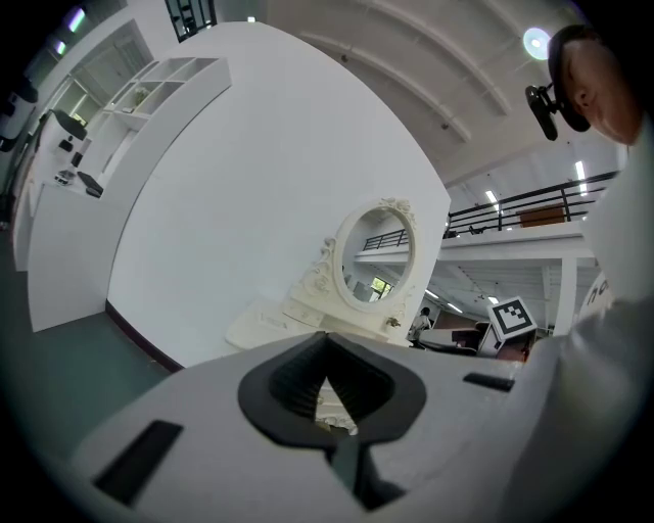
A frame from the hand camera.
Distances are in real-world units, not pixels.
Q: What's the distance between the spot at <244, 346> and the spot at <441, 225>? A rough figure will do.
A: 141 cm
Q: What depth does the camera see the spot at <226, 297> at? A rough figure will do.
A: 69 cm
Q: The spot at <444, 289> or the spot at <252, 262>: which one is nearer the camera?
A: the spot at <252, 262>
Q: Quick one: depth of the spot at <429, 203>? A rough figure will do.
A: 100 cm
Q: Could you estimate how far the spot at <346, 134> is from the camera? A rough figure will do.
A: 85 cm
